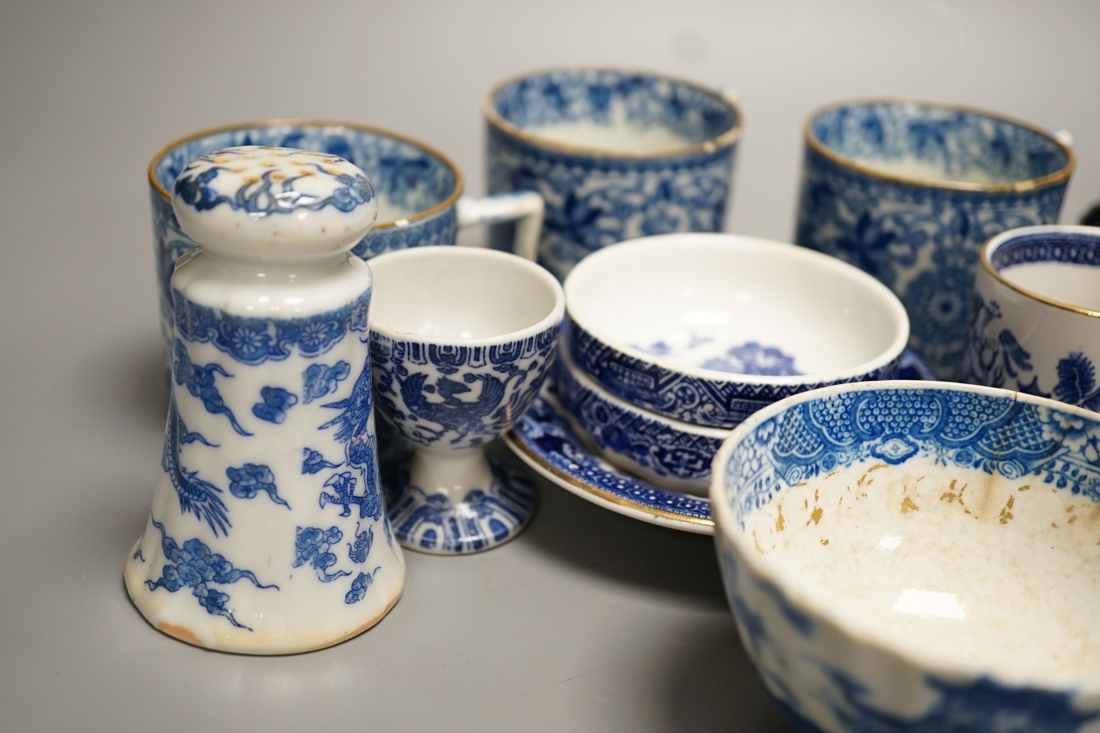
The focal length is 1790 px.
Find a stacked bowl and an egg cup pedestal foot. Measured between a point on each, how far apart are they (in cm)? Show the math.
Stacked bowl: at (712, 342), depth ~ 51.9 cm
Egg cup pedestal foot: at (457, 500), depth ~ 46.2 cm
Difference across the image ~ 8.2 cm
Depth difference = 51.9 - 46.2 = 5.7 cm
Straight-line distance = sqrt(difference across the image**2 + depth difference**2) = sqrt(8.2**2 + 5.7**2) = 10.0 cm
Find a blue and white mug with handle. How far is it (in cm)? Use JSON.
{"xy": [389, 173], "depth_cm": 52.4}
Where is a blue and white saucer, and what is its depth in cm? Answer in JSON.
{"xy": [609, 481], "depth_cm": 43.9}
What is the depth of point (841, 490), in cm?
41.9
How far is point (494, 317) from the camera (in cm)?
47.6
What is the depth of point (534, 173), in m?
0.533
